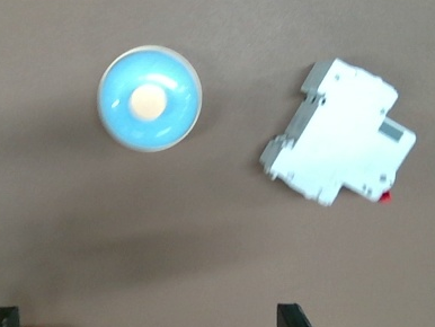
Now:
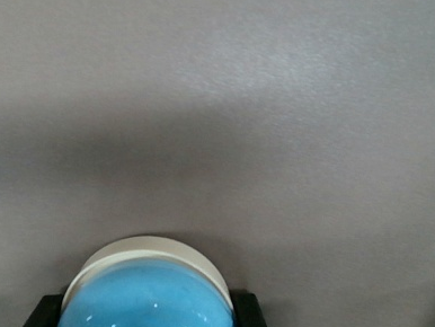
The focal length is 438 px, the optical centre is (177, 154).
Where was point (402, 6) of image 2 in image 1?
out of view
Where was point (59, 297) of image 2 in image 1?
on the gripper
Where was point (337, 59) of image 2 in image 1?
out of view
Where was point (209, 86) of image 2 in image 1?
out of view
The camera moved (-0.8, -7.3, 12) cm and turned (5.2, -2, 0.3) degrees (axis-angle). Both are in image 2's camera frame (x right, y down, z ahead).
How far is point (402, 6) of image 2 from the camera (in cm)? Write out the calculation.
In image 1: out of view, so can't triangulate
Depth by eye ≈ 14.3 cm
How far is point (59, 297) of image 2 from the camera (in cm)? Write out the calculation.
In image 1: it moves with the camera, so can't triangulate
Depth by eye ≈ 15.3 cm
